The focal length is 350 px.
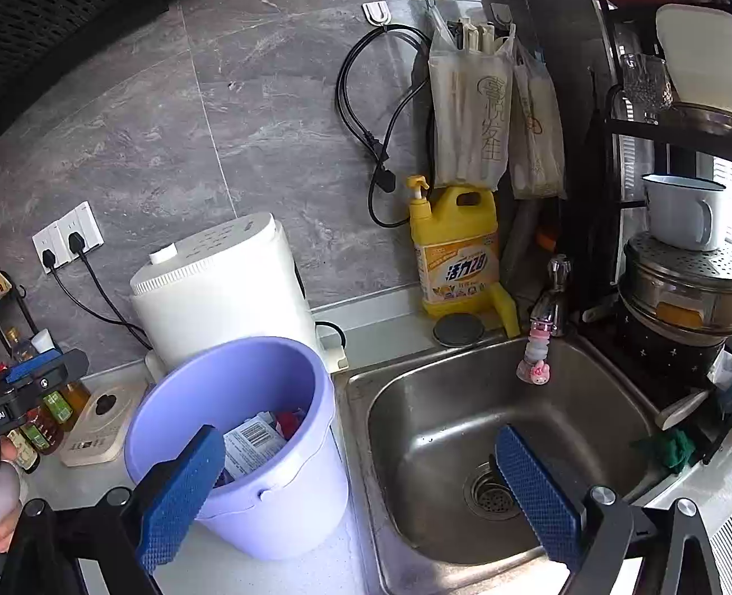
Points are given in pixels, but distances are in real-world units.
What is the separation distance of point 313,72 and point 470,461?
0.669 m

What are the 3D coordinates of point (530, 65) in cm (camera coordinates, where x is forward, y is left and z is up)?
(40.8, -25.8, 37.2)

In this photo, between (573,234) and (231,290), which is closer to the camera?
(231,290)

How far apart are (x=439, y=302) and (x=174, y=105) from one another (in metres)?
0.549

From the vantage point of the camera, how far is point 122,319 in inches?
21.64

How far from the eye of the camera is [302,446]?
0.207m

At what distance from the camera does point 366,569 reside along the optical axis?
24.6 centimetres

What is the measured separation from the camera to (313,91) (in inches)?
18.17

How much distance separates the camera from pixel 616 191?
414mm

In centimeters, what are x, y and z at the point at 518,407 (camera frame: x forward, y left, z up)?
(54.1, -27.1, -18.8)

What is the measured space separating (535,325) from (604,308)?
180 millimetres

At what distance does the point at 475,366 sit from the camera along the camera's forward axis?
51.6 centimetres

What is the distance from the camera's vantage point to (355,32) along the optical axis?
0.426m

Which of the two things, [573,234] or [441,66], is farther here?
[573,234]

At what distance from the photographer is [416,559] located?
247 mm

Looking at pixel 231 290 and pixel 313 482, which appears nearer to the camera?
pixel 313 482

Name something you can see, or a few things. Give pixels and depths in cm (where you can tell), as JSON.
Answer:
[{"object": "steel sink", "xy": [454, 442], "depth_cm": 53.4}, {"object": "bucket", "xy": [281, 503]}, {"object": "dish rack", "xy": [703, 146]}]

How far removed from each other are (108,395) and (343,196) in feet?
2.013
